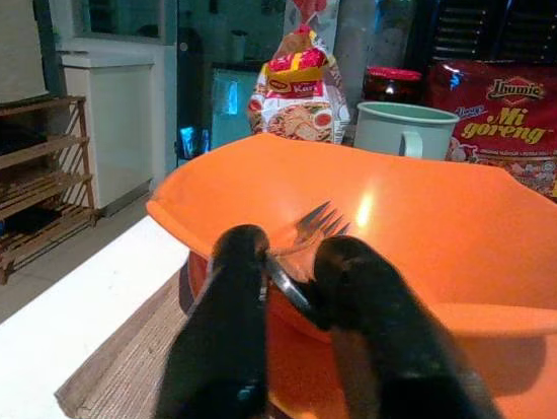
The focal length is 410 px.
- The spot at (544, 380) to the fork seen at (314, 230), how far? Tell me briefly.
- I get 0.122 m.
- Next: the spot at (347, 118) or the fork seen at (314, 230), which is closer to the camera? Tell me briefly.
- Looks like the fork seen at (314, 230).
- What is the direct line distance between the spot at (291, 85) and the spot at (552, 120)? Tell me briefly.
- I'd say 0.244 m.
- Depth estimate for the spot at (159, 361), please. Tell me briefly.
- That's 0.160 m.
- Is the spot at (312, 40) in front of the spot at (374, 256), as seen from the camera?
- Nope.
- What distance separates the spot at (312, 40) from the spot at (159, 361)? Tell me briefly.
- Approximately 0.361 m.
